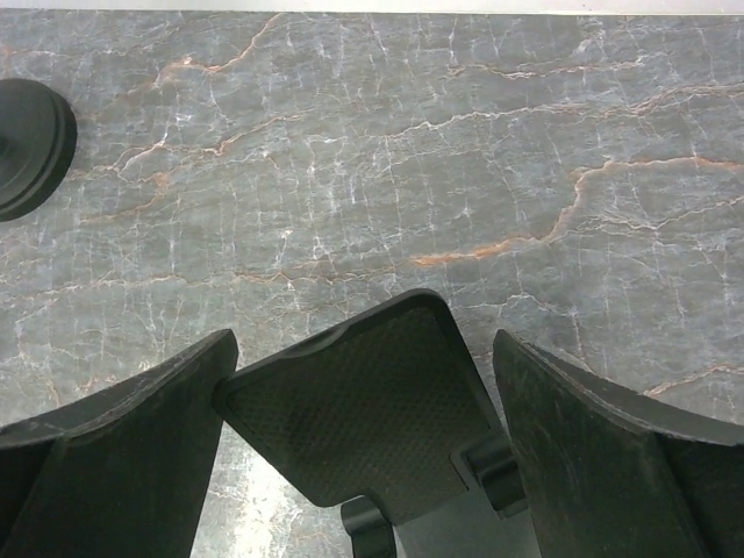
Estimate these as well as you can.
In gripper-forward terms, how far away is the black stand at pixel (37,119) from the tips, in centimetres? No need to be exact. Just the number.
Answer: 22
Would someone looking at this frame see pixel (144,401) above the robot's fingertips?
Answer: no
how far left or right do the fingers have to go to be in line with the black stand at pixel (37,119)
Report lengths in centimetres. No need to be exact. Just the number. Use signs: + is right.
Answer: -24
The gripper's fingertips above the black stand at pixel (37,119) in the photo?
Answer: no
